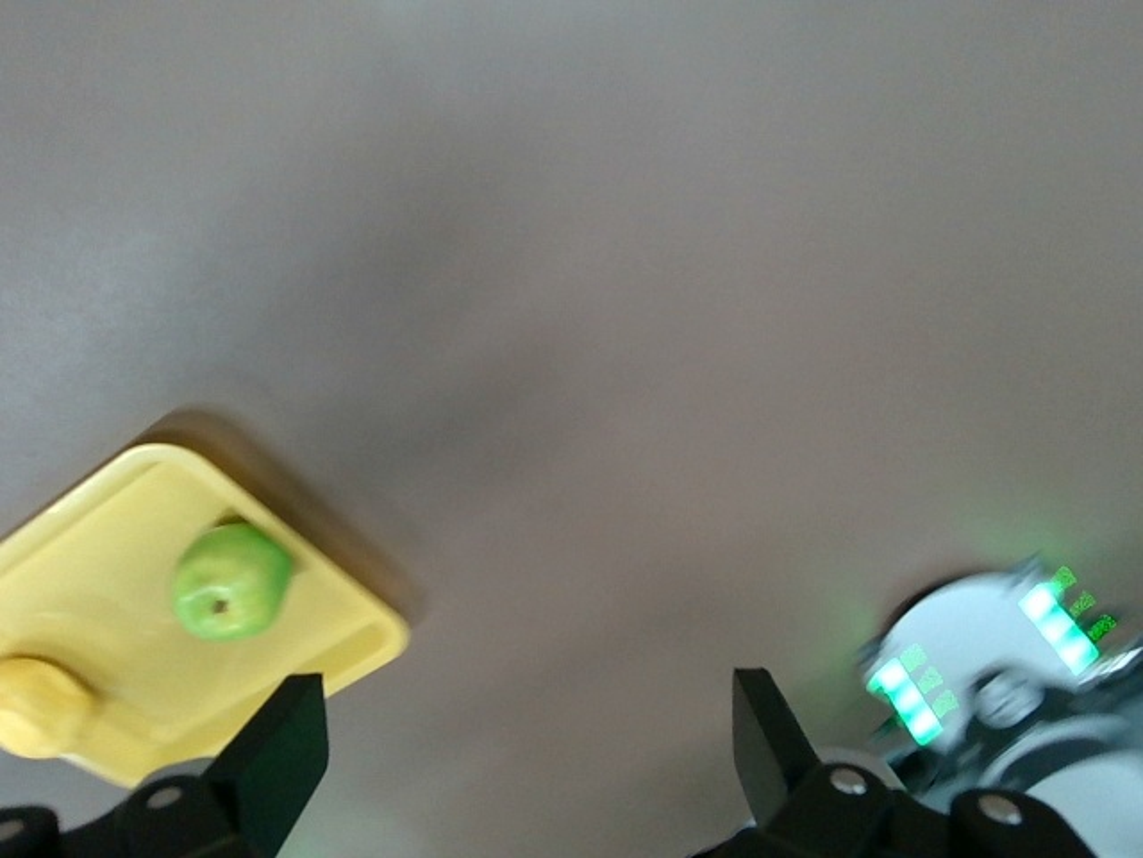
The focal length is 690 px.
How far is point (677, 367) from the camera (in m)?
0.498
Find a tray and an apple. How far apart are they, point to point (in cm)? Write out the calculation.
Tray: at (340, 626), depth ≈ 59.8 cm
Apple: at (227, 581), depth ≈ 47.9 cm
Gap across the image ≈ 7.5 cm
Depth gap = 59.8 − 47.9 = 11.9 cm
Total distance = √(gap across the image² + depth gap²) = √(7.5² + 11.9²) = 14.1 cm
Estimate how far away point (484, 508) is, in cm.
54.8
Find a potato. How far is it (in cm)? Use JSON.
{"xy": [45, 705], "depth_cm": 54.6}
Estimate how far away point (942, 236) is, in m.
0.465
